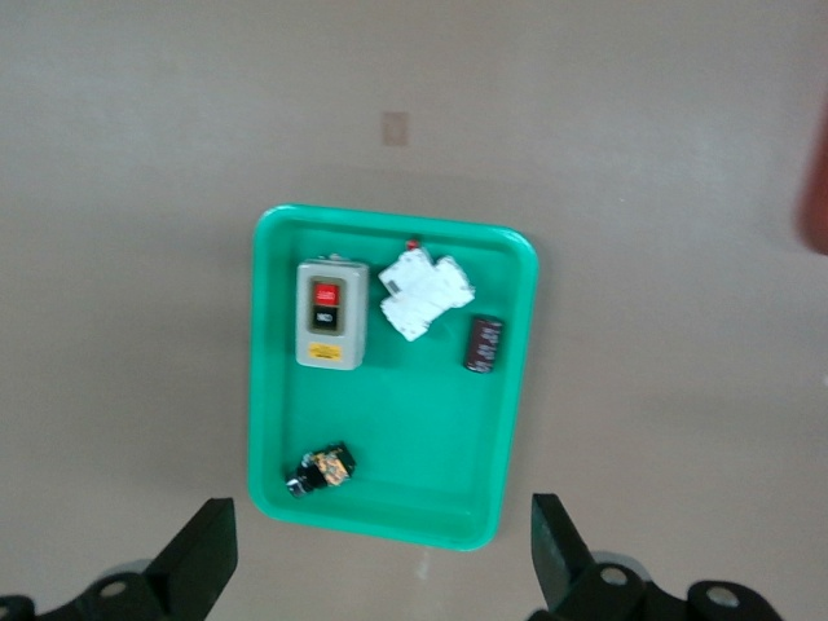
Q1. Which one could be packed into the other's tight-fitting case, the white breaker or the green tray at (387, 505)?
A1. the white breaker

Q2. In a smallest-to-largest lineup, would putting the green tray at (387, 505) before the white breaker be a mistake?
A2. yes

